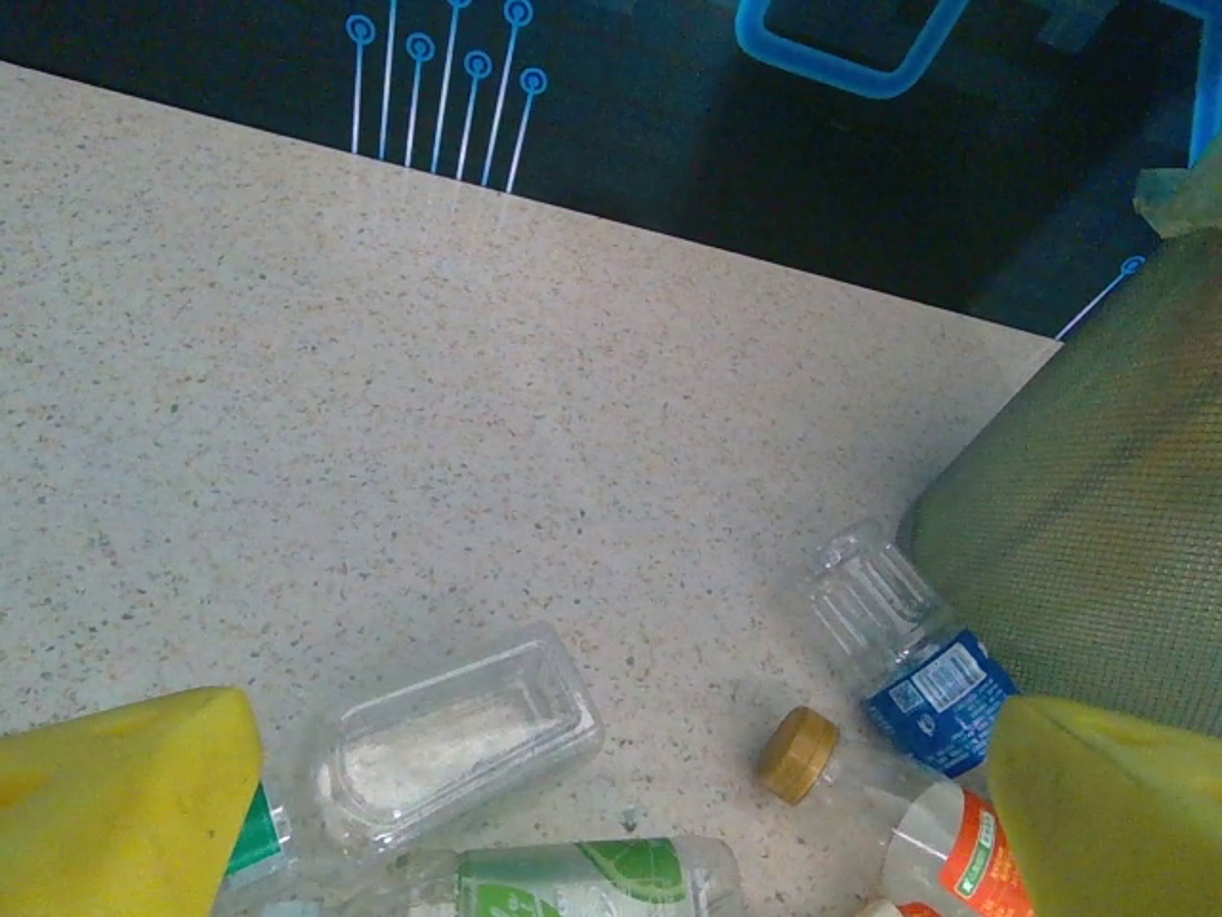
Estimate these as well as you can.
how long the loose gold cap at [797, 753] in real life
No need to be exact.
approx. 4 centimeters
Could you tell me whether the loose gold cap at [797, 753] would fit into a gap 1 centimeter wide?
no
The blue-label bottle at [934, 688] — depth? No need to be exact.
approx. 34 centimeters
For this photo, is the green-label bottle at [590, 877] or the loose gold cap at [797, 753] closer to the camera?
the green-label bottle
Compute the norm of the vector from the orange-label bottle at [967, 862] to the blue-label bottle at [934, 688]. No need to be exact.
approx. 7 centimeters
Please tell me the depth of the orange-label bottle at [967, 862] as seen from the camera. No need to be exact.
approx. 29 centimeters
